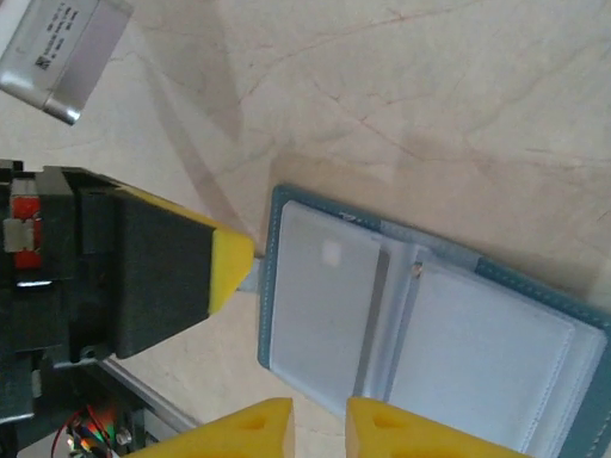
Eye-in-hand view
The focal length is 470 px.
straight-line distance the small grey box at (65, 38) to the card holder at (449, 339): 0.159 m.
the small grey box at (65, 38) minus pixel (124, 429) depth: -0.233 m.
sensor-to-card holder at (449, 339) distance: 0.164 m.
